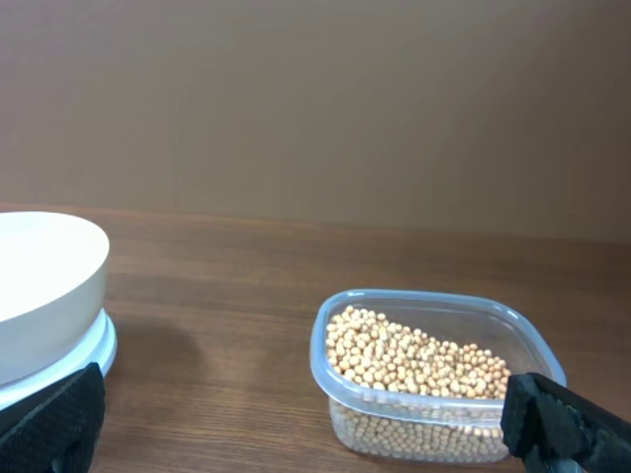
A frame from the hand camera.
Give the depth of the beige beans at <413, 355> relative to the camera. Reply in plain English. In this image, the depth of the beige beans at <413, 355> is roughly 30.8 cm.
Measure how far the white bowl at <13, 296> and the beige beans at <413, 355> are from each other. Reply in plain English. Going straight from the white bowl at <13, 296> to the beige beans at <413, 355> covers 33.6 cm.
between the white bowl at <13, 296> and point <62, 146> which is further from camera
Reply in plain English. Comparing how far the white bowl at <13, 296> and point <62, 146> are from the camera, the farther is point <62, 146>.
